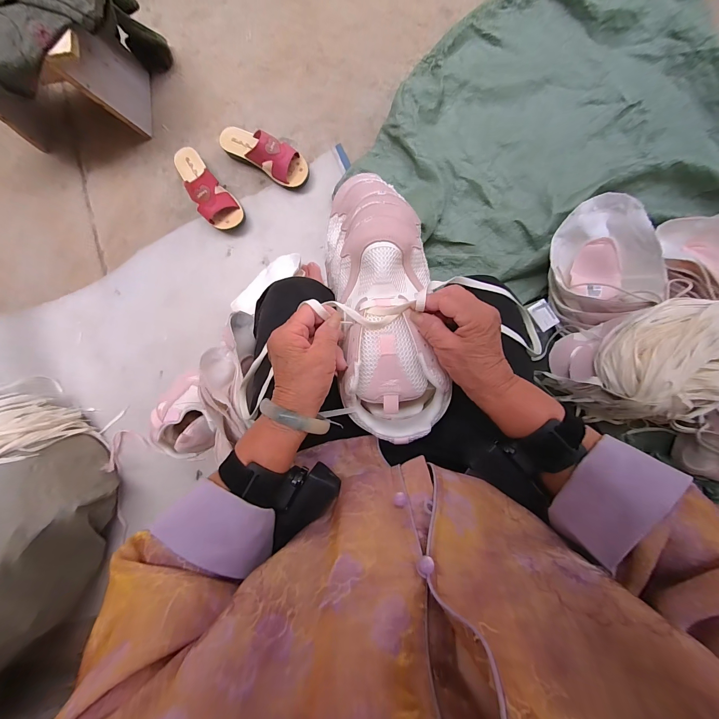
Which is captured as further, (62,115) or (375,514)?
(62,115)

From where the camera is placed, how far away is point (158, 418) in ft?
1.729

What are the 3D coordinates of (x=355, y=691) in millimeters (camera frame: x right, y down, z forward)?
(-2, 154, 145)

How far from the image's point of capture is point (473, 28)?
72.3cm

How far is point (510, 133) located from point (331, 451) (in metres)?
0.828

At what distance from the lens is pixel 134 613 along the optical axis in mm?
219

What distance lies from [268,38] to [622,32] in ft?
2.675

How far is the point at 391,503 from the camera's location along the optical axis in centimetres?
23.1

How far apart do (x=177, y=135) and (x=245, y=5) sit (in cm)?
35.9

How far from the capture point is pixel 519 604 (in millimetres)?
194

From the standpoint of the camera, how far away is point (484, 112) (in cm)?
73.2

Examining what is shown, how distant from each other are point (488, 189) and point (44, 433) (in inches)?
45.08

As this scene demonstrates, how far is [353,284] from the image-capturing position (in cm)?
35.0

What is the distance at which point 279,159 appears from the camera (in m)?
0.712

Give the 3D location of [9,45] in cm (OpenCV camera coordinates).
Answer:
(-62.6, -56.1, 55.8)

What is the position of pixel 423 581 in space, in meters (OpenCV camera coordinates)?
(0.039, 0.137, 0.193)

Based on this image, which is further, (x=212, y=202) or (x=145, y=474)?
(x=145, y=474)

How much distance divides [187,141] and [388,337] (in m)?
0.832

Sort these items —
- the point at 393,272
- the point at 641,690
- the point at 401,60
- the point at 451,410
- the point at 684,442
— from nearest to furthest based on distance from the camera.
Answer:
the point at 641,690, the point at 393,272, the point at 451,410, the point at 684,442, the point at 401,60

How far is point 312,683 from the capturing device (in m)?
0.158

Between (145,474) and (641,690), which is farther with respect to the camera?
(145,474)

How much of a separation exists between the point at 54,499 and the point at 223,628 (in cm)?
74.5

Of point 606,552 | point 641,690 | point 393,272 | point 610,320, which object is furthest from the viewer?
point 610,320
